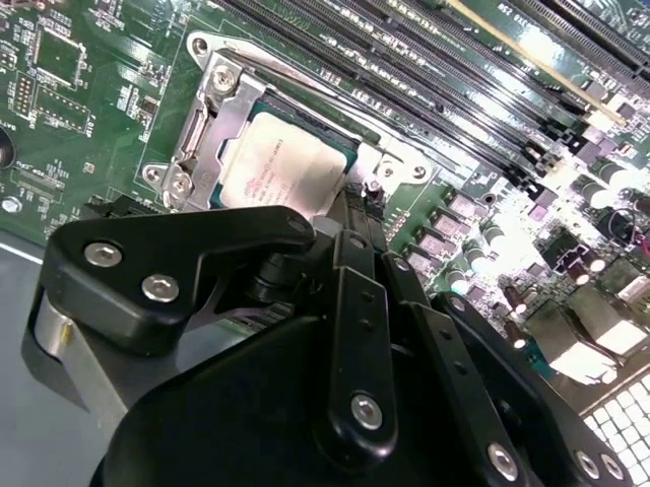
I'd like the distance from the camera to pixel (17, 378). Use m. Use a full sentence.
In camera coordinates, pixel (17, 378) has a depth of 0.239 metres.

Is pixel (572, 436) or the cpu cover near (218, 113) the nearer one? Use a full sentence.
From the camera's viewpoint, the closer of pixel (572, 436) and the cpu cover near (218, 113) is pixel (572, 436).

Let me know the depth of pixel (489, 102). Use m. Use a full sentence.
Relative to the camera, pixel (489, 102) sits at a depth of 0.145 metres.

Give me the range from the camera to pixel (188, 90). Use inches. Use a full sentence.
The camera sees pixel (188, 90) at a depth of 5.9 inches.

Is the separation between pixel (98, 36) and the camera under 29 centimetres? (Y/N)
Y

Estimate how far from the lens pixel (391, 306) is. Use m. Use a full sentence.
The range from the camera to pixel (391, 306) is 0.107 metres.

